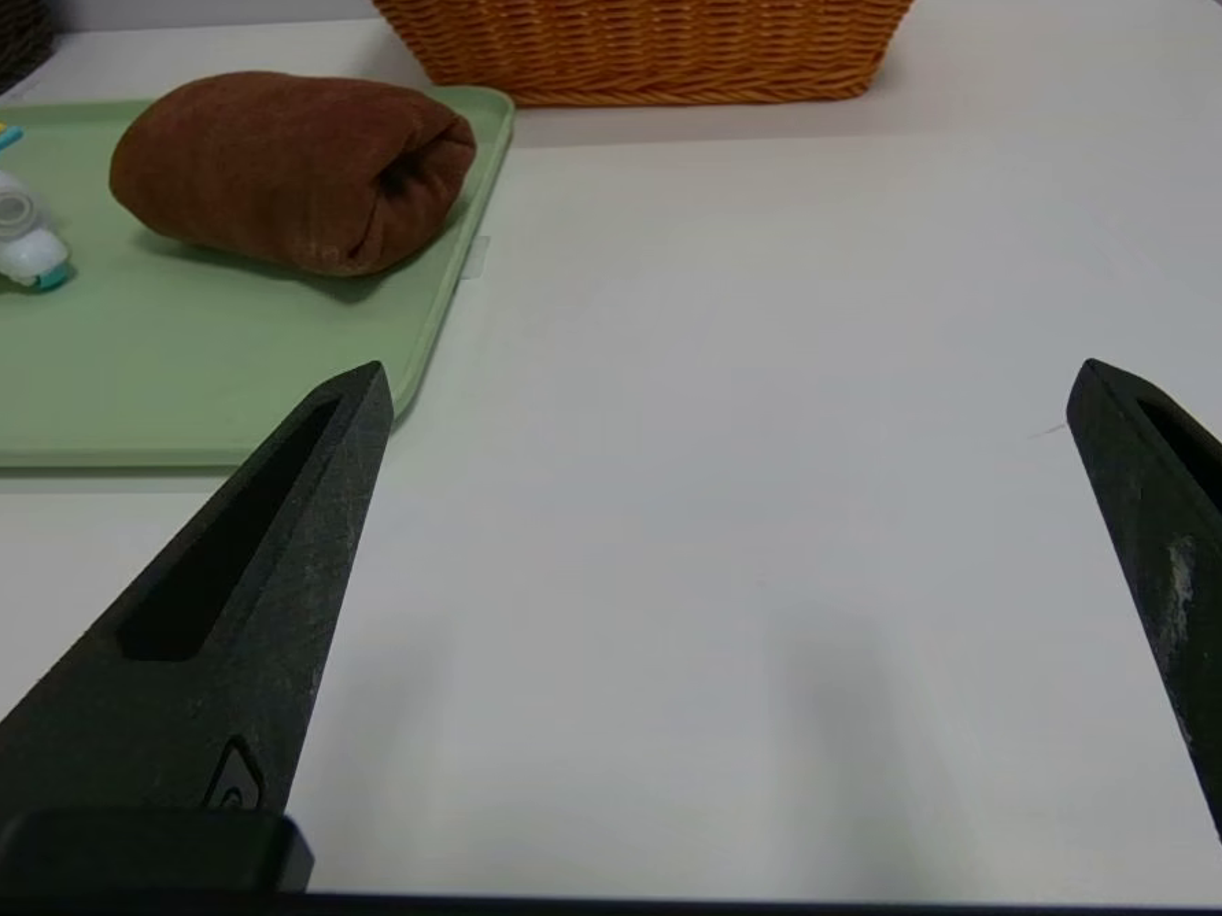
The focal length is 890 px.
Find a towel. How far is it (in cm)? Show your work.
Position in the image: (294, 172)
Edges: (123, 136), (457, 199)
Span in the image = sqrt((457 - 123)**2 + (199 - 136)**2) = 340 px
True span ~ 12.8 cm
Distance = focal length * true span / span in the image = 890 * 12.8 / 340 = 33.5 cm
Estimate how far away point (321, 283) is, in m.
0.34
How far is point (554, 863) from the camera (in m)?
0.18
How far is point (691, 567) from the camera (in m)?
0.24
